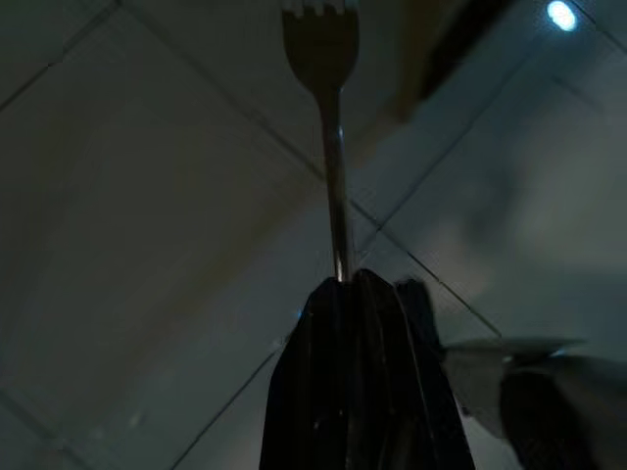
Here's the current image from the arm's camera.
| the point at (x=446, y=171) vs the metal fork at (x=328, y=147) closest | The metal fork at (x=328, y=147) |
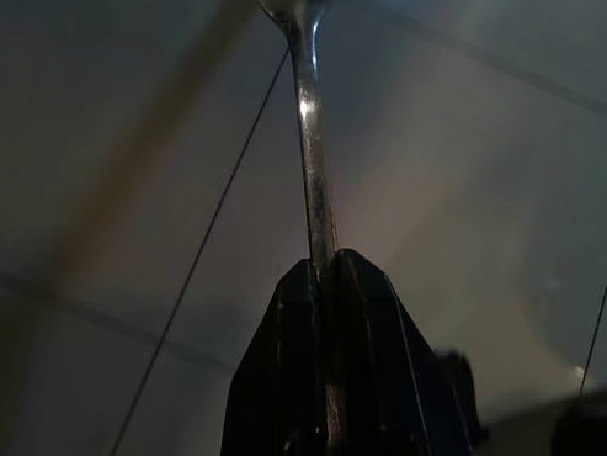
| the point at (x=214, y=247) vs the fork at (x=302, y=58) closest | The fork at (x=302, y=58) |
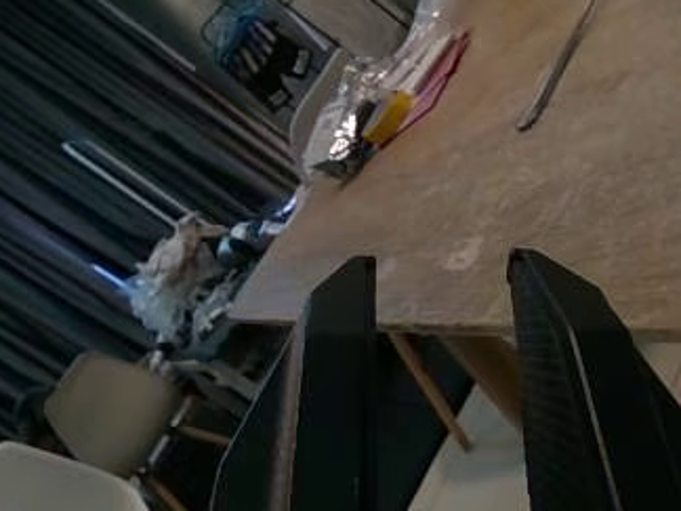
| the point at (x=652, y=83) vs the point at (x=448, y=266) closest | The point at (x=652, y=83) |
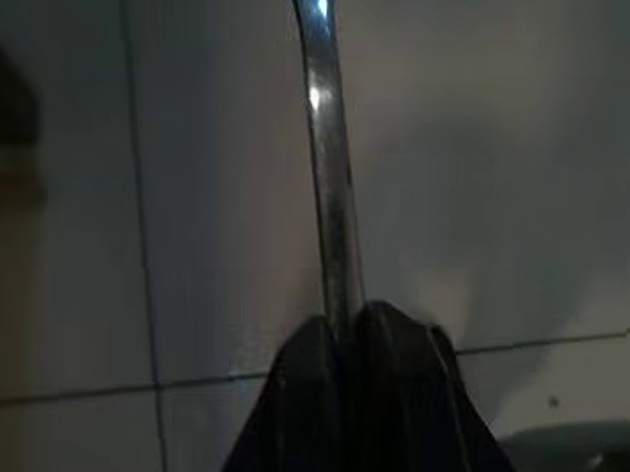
| the point at (x=334, y=151) vs the point at (x=176, y=437) closest | The point at (x=334, y=151) |
